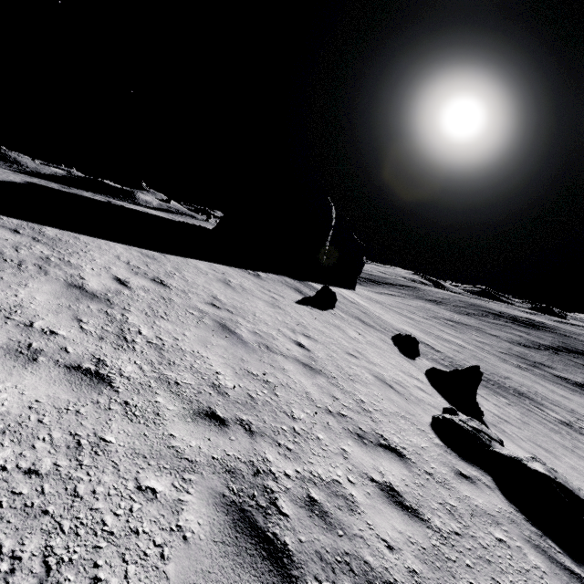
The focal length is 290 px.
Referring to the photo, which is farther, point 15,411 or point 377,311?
point 377,311

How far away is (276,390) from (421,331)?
912 inches

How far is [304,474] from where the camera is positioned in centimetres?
313

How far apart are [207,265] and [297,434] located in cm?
870

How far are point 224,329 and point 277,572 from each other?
169 inches

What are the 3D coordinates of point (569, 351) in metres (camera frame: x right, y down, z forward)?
(38.18, 8.21, 40.12)

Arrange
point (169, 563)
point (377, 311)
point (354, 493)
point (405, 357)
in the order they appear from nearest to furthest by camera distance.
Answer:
1. point (169, 563)
2. point (354, 493)
3. point (405, 357)
4. point (377, 311)

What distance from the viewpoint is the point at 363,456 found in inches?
155

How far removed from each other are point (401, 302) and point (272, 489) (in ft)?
158

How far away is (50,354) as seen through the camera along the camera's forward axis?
3104 millimetres

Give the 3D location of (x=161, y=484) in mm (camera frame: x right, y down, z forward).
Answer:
(-1034, 1523, 2305)

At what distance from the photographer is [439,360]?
16.4 meters

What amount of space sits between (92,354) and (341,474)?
323 centimetres

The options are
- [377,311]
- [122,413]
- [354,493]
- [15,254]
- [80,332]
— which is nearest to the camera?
[122,413]

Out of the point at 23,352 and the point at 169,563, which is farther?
the point at 23,352

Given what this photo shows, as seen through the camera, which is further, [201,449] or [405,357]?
[405,357]

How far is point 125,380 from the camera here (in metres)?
3.25

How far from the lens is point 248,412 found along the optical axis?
371 cm

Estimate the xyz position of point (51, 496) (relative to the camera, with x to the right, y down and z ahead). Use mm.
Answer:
(-1565, 1333, 1900)

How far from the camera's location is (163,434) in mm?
2783

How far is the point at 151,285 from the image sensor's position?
21.6 ft

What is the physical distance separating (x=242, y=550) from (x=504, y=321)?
62927 millimetres

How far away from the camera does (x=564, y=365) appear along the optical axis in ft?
107
